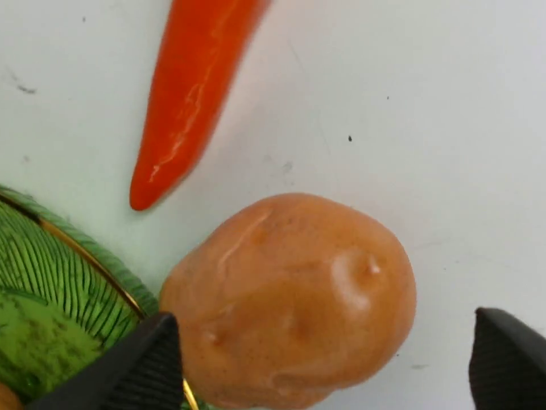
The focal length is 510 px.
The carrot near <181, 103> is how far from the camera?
181 millimetres
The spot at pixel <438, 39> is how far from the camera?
168 millimetres
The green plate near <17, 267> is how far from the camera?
251 millimetres
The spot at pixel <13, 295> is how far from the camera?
259 millimetres
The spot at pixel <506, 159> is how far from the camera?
170 millimetres
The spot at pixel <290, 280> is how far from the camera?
143 millimetres
